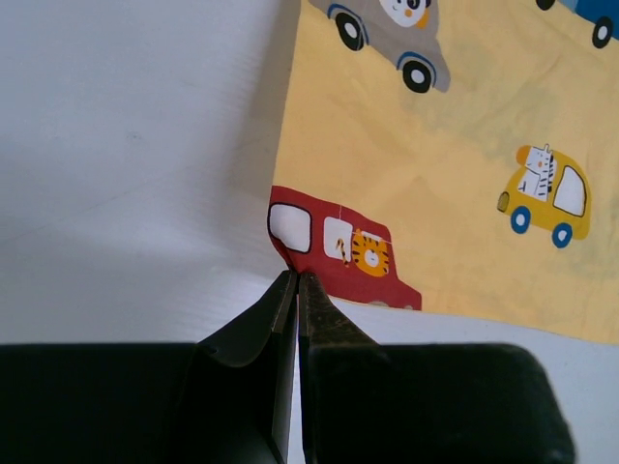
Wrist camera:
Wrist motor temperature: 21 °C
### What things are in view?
A yellow cloth printed with cars and animals, a pale surface under it, and a black gripper.

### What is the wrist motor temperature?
21 °C

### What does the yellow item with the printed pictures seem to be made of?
Fabric

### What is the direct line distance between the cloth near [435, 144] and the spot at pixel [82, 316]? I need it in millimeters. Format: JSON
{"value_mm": 199}

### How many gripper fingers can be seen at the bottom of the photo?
Two

